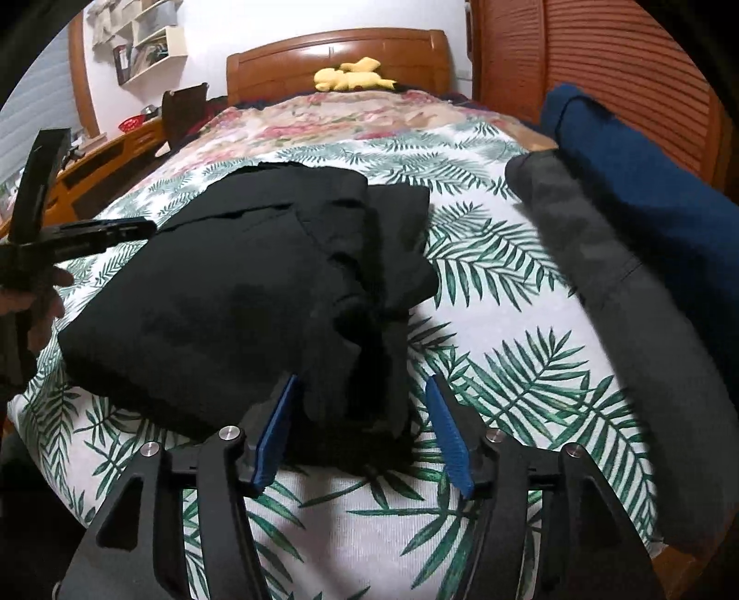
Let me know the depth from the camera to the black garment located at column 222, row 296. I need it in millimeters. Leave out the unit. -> 131
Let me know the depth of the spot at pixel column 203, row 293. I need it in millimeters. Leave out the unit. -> 132
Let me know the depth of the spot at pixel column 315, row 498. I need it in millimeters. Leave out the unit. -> 109
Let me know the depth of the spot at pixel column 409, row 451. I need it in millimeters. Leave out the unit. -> 122
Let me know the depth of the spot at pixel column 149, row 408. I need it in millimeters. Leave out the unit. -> 127
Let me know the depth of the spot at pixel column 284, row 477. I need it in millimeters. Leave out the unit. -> 116
